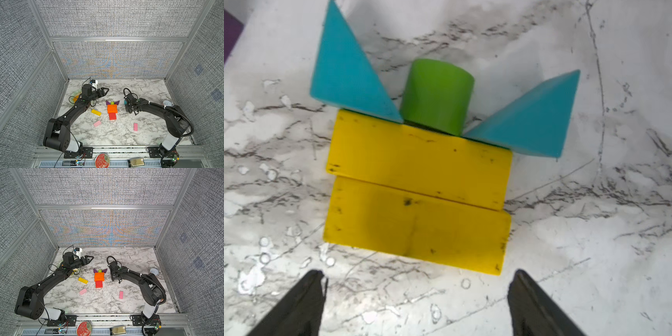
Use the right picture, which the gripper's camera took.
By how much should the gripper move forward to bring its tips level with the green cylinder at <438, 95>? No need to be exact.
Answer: roughly 0.06 m
